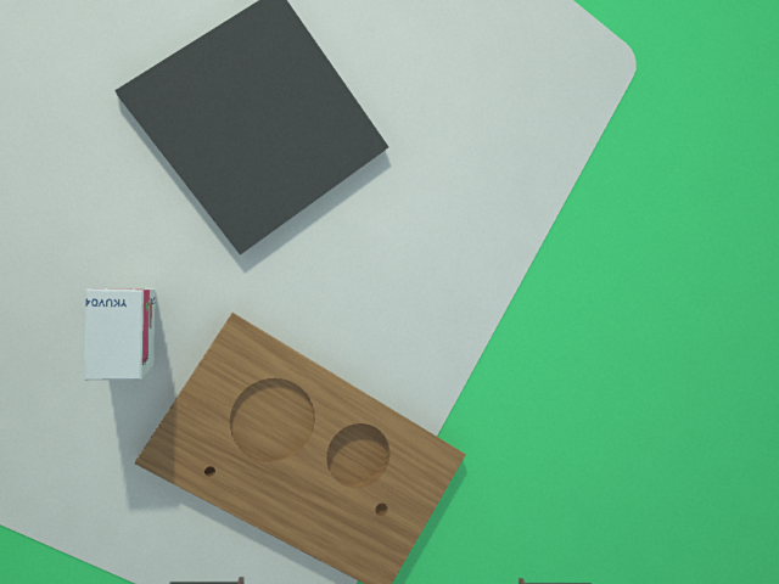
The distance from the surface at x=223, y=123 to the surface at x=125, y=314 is 11.3 cm.
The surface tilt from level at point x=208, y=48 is 0°.
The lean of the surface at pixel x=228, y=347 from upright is 90°.
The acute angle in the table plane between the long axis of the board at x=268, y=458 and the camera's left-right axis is 33°.
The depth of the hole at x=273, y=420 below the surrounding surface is 0.5 cm.
